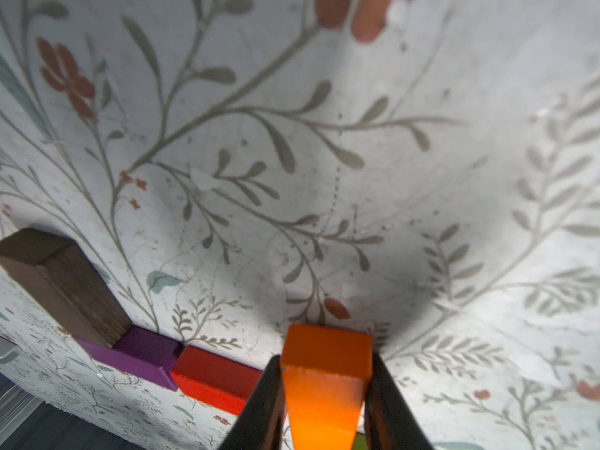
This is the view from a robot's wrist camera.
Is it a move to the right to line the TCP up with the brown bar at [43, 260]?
No
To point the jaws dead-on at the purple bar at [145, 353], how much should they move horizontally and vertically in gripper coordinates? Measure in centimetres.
10.0 left, then 3.1 down
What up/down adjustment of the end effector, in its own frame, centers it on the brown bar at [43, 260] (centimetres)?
3.0 up
